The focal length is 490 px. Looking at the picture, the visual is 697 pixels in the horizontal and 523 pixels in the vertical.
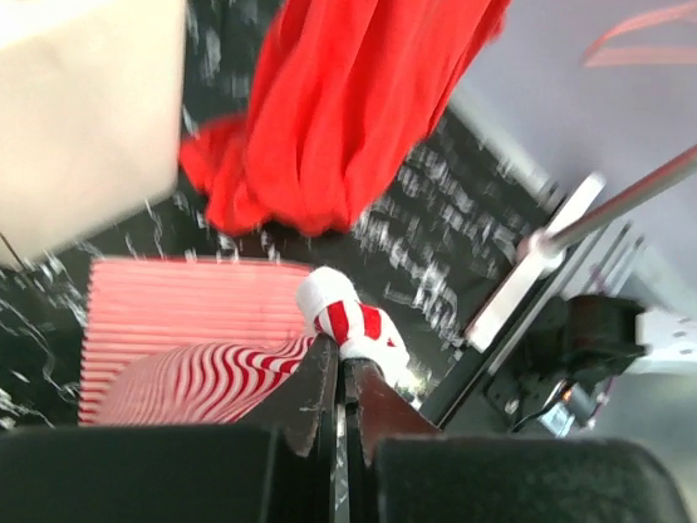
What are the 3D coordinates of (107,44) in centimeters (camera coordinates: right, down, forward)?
(-15.3, -13.7, 31.4)

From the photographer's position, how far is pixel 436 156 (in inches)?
27.46

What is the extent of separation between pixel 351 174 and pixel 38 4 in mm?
324

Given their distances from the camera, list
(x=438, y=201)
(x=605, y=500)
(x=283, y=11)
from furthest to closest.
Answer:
(x=438, y=201) → (x=283, y=11) → (x=605, y=500)

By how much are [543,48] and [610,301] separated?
0.402 meters

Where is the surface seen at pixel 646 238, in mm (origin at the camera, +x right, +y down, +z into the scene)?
(479, -37, 781)

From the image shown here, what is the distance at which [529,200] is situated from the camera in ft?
2.395

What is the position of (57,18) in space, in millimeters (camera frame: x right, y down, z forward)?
(-162, -135, 276)

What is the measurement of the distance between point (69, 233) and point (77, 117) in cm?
16.2

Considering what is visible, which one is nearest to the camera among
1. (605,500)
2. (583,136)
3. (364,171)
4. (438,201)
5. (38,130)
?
(605,500)

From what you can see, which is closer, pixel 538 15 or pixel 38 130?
pixel 38 130

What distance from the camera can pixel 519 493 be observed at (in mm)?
31

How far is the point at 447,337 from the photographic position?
1.955ft

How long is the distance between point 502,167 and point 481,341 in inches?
11.41

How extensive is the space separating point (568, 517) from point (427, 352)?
1.843 ft

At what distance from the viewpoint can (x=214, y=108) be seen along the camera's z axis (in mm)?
601

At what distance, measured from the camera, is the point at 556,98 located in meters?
0.741

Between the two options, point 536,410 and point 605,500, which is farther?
point 536,410

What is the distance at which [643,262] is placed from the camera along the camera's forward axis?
0.767 m

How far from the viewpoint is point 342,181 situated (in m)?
0.548

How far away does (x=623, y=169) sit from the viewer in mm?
736

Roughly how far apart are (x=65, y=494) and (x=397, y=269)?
1.905 ft

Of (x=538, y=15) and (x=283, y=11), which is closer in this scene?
(x=283, y=11)
